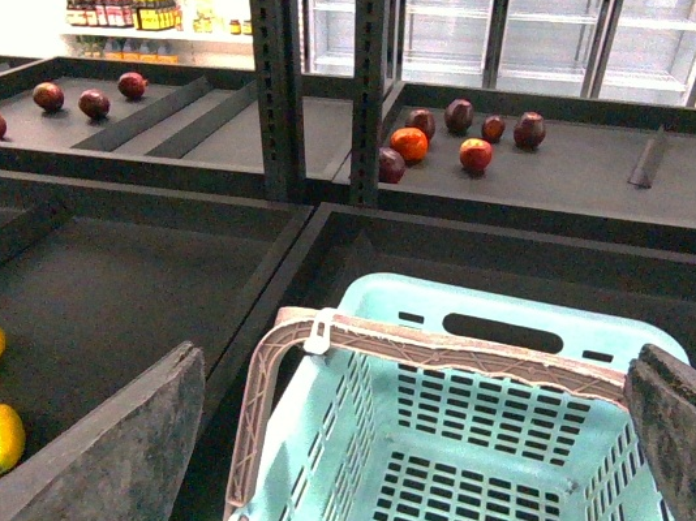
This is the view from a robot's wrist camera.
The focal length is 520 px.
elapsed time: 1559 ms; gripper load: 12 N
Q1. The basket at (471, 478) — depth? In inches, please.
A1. 20.9 inches.

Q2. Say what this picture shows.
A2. The picture shows an empty turquoise plastic basket in front of mostly bare black store displays with a few scattered fruits.

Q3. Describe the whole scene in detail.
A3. A light turquoise perforated plastic basket with a brownish handle sits in the foreground, between two dark gripper fingers at the edges of the view. Behind it are black display shelves holding a few round red, orange and dark fruits, with a couple of yellow items at the left edge. Farther back are a lit shelf of bottles and jars and what look like empty glass-fronted cabinets.

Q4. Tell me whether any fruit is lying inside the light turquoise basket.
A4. No, the visible part of the basket is empty.

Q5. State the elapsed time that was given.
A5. The elapsed time is 1559 ms.

